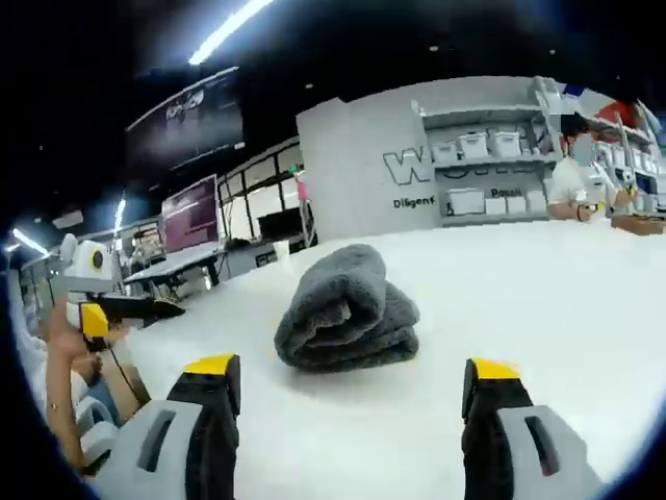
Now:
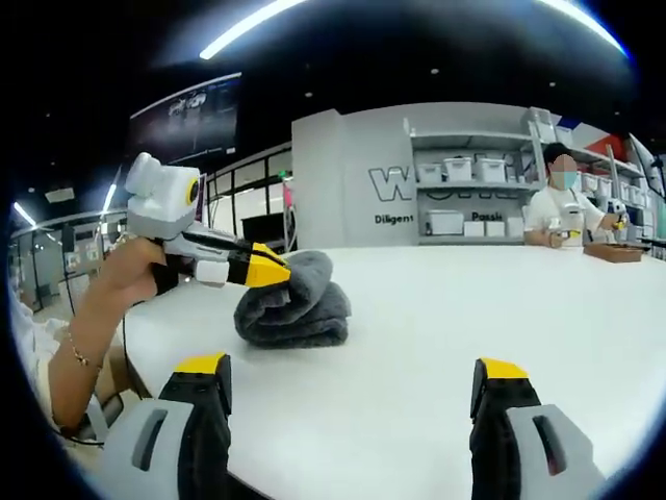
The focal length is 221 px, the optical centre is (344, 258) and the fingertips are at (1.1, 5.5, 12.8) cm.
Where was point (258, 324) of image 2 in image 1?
[307, 347]
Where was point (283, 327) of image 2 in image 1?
[341, 347]
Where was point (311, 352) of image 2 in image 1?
[376, 372]
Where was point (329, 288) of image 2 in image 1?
[387, 290]
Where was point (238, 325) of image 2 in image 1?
[281, 350]
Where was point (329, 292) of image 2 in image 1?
[388, 293]
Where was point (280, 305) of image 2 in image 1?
[338, 323]
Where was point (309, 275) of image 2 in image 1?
[371, 280]
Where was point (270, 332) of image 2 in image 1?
[323, 355]
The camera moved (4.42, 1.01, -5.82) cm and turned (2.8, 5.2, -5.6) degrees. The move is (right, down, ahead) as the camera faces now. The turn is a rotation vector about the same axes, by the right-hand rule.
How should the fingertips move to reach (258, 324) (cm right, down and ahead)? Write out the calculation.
Match in image 1: (307, 347)
Lens distortion: small
Corrected for the turn = (307, 347) rotated by (-2.8, -5.2, 5.6) degrees = (276, 357)
Parallax in y = 357 − 324 = 33 px
Pixels from centre = 357 − 258 = 99 px
Depth = (focal length × move down − pixels from centre × move ahead) / parallax = (221 × 1.01 − 99 × (-5.82)) / 33 = (223.21 − (-576.18)) / 33 = 799.39 / 33 = 24.2 cm
Right of the camera ≈ -10.3 cm
Down from the camera ≈ 7.9 cm
From the fingertips = (right, down, depth) − fingertips = (-10.3, 7.9, 24.2) − (1.1, 5.5, 12.8) = (-11.4, 2.4, 11.4) cm
If I closed now, would that point be between the fingertips? no
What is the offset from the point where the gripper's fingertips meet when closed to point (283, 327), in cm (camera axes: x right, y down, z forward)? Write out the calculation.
Match in image 1: (341, 347)
Lens distortion: small
Corrected for the turn = (341, 347) rotated by (-2.8, -5.2, 5.6) degrees = (311, 359)
Parallax in y = 359 − 327 = 32 px
Pixels from centre = 359 − 258 = 101 px
Depth = (focal length × move down − pixels from centre × move ahead) / parallax = (221 × 1.01 − 101 × (-5.82)) / 32 = (223.21 − (-587.82)) / 32 = 811.03 / 32 = 25.3 cm
Right of the camera ≈ -7.5 cm
Down from the camera ≈ 8.4 cm
From the fingertips = (right, down, depth) − fingertips = (-7.5, 8.4, 25.3) − (1.1, 5.5, 12.8) = (-8.6, 2.9, 12.5) cm
If I closed now, would that point be between the fingertips? no
